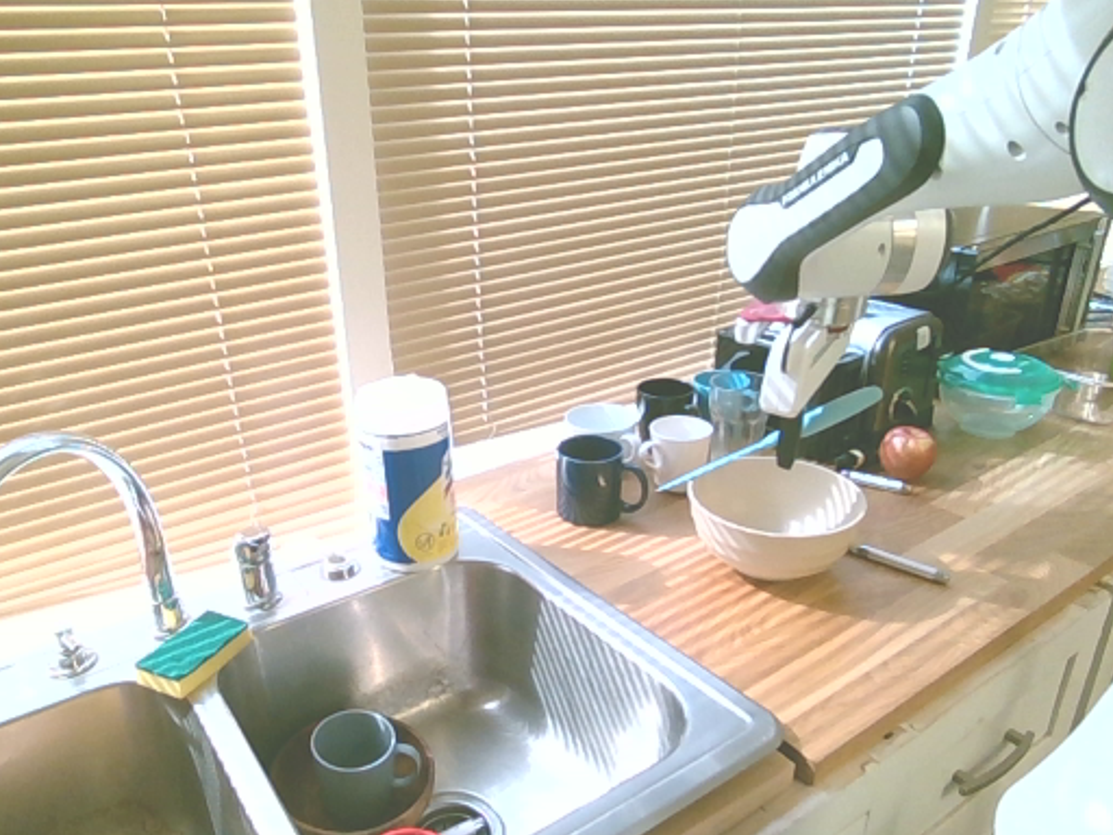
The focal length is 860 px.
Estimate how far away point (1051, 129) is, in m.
0.473
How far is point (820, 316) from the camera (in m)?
0.828
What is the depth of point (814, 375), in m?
0.854
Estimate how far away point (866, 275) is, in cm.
71.1
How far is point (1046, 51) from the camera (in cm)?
45.9
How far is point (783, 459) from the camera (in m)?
0.941
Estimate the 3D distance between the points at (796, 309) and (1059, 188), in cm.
32.6
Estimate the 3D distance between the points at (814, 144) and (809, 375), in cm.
21.3
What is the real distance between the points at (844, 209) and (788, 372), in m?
0.234
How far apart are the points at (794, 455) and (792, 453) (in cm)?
0.3
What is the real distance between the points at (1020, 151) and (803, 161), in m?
0.304
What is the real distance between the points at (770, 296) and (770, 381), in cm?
12.5
